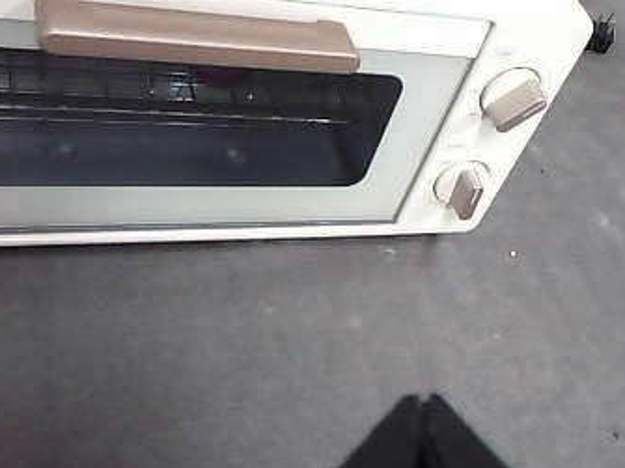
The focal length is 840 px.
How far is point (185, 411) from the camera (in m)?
0.461
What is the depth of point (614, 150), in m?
0.766
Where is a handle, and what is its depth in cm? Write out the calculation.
Location: (73, 27)
Endpoints: (35, 21), (357, 54)
Size in the image = sqrt((357 - 35)**2 + (54 - 21)**2) = 324 px
Physical size ~ 13.1 cm
Distance = focal length * physical size / size in the image = 840 * 13.1 / 324 = 34.0 cm
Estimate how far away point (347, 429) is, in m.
0.488
